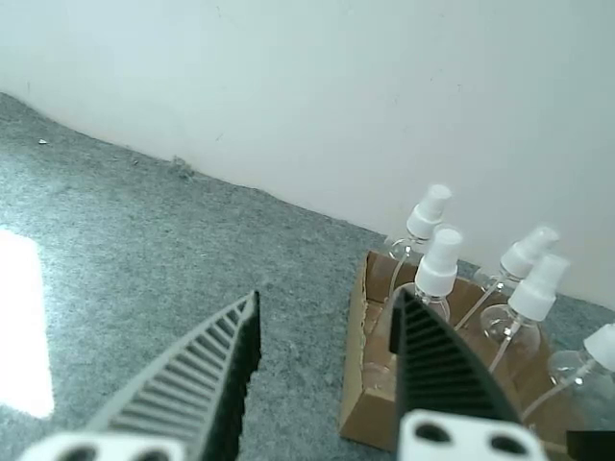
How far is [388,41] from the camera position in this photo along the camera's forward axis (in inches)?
17.33

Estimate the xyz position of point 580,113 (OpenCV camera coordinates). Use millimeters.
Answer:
(277, -120, 437)

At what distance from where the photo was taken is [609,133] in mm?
437

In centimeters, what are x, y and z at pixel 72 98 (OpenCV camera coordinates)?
(-29.1, -16.9, 54.5)

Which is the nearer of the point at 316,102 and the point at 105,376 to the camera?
the point at 105,376

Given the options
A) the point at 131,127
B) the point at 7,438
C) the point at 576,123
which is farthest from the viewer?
the point at 131,127

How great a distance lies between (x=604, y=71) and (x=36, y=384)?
0.54 m

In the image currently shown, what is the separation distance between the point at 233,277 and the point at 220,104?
0.23m

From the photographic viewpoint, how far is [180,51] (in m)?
0.49

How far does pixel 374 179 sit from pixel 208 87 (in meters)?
0.22

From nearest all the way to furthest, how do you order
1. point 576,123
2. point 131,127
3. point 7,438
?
point 7,438 < point 576,123 < point 131,127

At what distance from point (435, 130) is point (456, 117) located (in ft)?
0.08

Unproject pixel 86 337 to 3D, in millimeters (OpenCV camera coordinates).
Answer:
(-154, 73, 306)

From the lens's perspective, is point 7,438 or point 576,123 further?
point 576,123

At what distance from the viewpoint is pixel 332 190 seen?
1.764 feet

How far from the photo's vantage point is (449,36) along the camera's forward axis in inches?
16.79

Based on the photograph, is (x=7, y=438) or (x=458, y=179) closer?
(x=7, y=438)

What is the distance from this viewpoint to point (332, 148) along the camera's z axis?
508 mm

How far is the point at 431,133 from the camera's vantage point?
0.48 metres

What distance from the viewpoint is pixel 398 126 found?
484mm

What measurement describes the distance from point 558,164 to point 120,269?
45.0 centimetres

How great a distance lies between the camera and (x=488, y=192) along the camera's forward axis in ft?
1.64

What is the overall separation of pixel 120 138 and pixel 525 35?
0.47 meters
